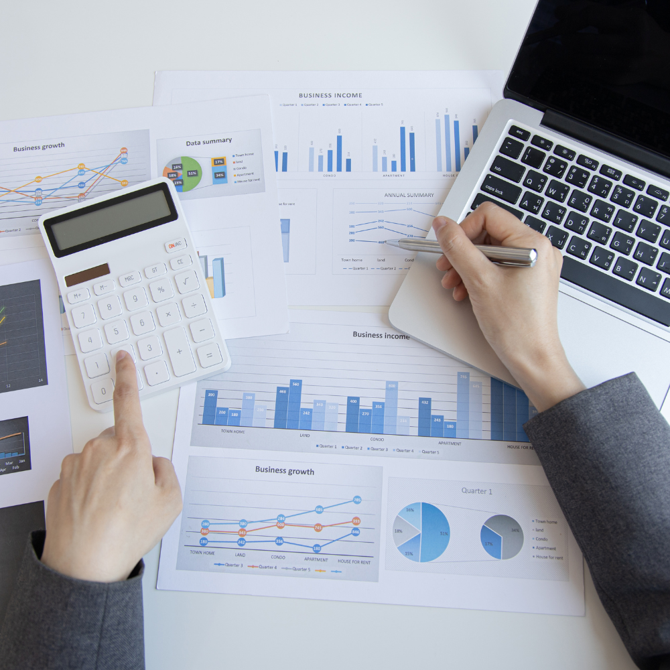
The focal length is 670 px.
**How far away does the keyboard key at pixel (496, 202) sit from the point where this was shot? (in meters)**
~0.483 m

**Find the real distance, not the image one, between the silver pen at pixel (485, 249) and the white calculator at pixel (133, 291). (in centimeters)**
~25.0 cm

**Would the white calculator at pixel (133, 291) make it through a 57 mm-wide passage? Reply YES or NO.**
NO

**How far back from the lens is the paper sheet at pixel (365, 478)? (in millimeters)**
~470 mm

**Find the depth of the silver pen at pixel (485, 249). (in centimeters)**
~45.5 cm

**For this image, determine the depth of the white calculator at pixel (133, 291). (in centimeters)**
~48.4 cm

